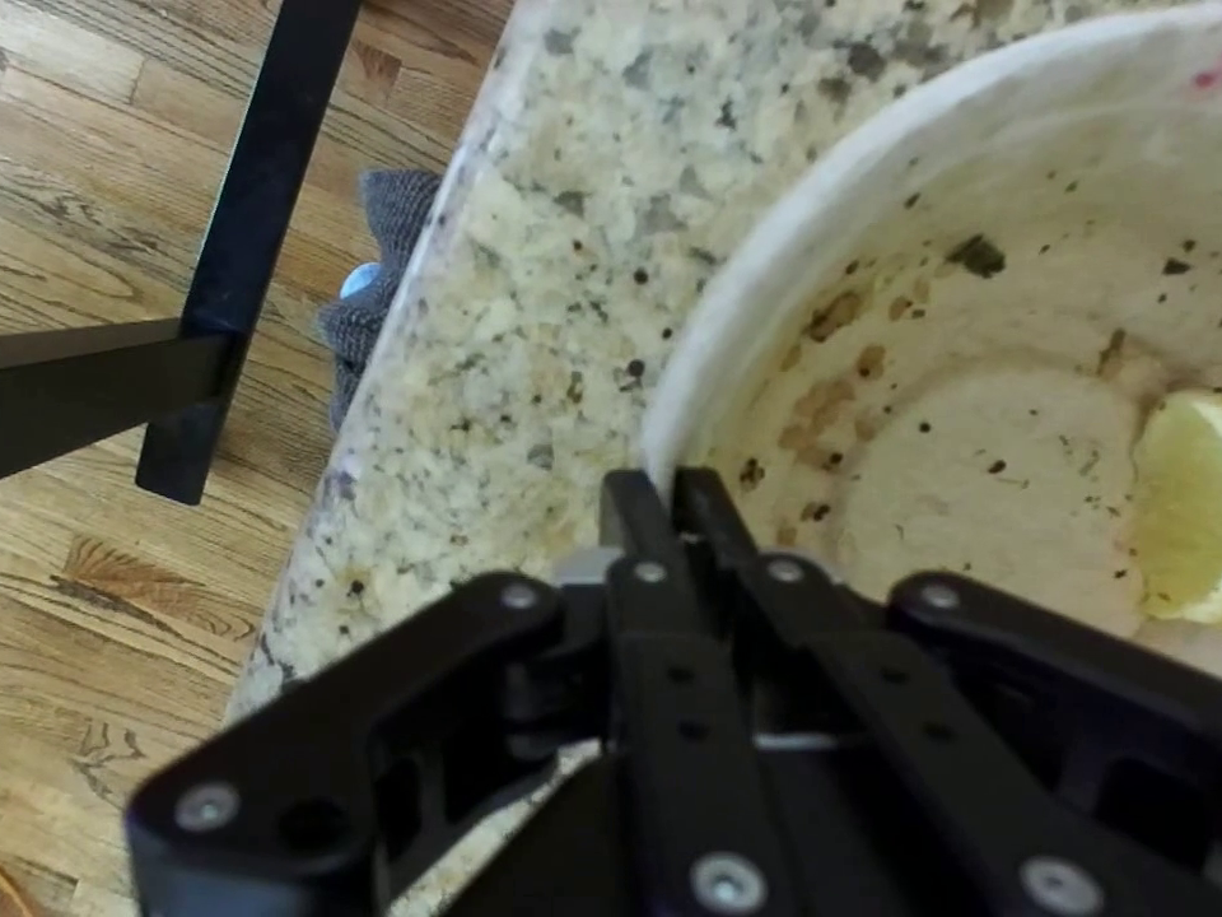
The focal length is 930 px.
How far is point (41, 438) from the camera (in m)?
0.648
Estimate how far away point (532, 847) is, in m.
0.083
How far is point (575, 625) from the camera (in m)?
0.124
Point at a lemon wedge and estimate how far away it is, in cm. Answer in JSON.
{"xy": [1203, 511], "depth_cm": 21.3}
